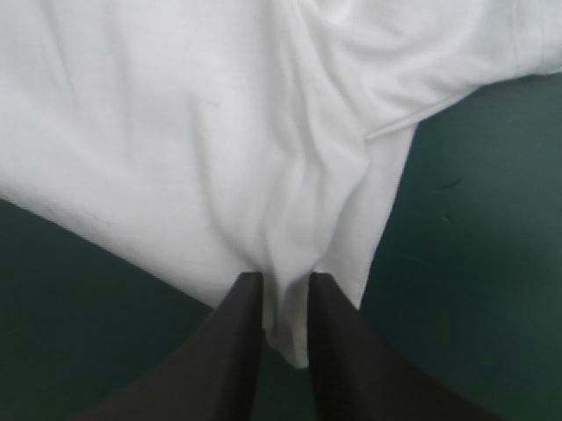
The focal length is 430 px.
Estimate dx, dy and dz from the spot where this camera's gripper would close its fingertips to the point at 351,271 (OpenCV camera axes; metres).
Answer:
(0.022, -0.006, 0.017)

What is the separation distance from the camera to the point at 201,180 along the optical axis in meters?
0.15

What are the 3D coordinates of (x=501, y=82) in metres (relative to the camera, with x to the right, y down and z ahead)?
(0.063, -0.030, 0.124)

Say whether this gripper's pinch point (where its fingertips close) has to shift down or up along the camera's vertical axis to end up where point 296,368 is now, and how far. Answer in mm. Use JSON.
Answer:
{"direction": "down", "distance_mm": 30}

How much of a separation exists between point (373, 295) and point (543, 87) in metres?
0.08

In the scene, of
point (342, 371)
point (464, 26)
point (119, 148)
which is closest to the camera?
point (342, 371)

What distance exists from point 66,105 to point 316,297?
0.387 feet

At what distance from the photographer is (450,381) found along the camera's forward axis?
0.462 feet

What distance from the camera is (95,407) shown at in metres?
0.06

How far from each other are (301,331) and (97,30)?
12.4cm

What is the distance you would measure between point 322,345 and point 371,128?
2.64 inches

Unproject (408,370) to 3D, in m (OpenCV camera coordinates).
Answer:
(0.022, 0.031, 0.074)

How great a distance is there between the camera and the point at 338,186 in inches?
5.26

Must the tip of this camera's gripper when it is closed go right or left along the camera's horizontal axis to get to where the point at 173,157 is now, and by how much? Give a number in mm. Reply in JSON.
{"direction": "left", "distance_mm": 38}

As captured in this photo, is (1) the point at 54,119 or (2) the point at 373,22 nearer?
(2) the point at 373,22

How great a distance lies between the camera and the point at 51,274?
174mm

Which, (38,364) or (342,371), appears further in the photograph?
(38,364)

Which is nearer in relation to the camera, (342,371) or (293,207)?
(342,371)

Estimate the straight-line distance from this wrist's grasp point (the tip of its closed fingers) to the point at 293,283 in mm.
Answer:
17

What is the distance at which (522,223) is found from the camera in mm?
128

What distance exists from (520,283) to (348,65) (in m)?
0.08

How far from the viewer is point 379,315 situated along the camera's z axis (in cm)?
14.4

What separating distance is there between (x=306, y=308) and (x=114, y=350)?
0.08 metres

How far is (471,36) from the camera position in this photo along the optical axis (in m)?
0.12

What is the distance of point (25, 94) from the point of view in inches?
6.40

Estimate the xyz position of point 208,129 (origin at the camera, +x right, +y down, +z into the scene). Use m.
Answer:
(-0.024, -0.020, 0.145)

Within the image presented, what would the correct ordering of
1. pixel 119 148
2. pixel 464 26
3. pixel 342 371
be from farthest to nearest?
1. pixel 119 148
2. pixel 464 26
3. pixel 342 371
